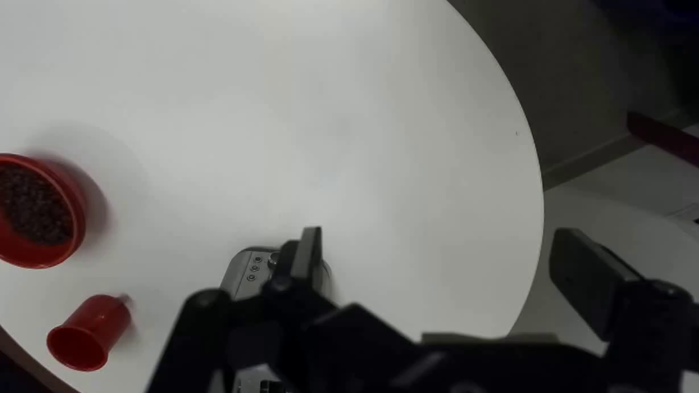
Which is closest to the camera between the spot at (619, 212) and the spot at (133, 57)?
It's the spot at (133, 57).
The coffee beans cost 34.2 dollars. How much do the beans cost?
The beans cost 34.2 dollars.
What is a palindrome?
A palindrome is a word or phrase that reads the same forwards and backwards.
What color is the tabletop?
White
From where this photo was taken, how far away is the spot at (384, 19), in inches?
That's 19.3 in.
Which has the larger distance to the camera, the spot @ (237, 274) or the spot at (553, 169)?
That's the spot at (553, 169).
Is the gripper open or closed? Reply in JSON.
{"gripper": "open"}
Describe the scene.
A black gripper reaches over a pale table with a curved edge. On the left are a red container holding small dark pieces and a smaller red cup lying on its side. A silvery object with small round markings is partly hidden behind the gripper.
